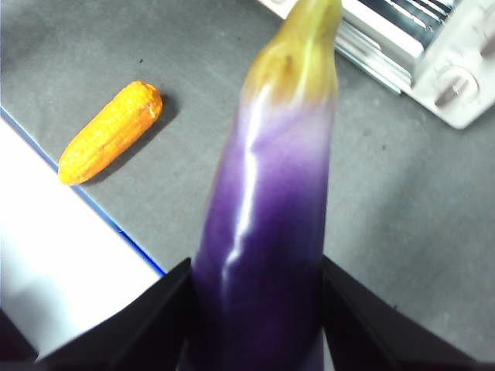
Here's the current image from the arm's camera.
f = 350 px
(1) Okay, and how long is the orange corn cob?
A. 8.5 cm B. 13.6 cm
Solution: B
(2) Please report the distance between the lens and the eggplant.
A. 9.2 cm B. 13.1 cm
Solution: A
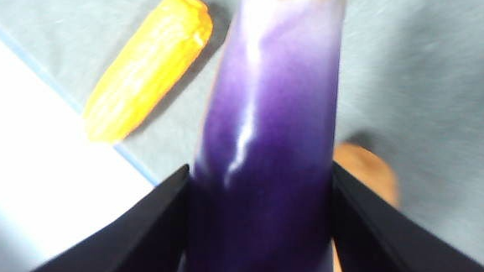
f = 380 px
(3) Please report the distance between the lens and the orange corn cob.
A. 26.2 cm B. 6.9 cm C. 13.5 cm
Solution: A
